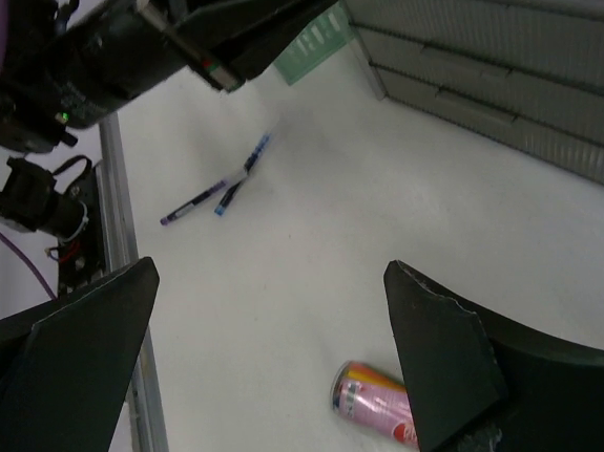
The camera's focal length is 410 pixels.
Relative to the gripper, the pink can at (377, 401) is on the right.
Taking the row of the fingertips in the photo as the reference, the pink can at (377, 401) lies below it.
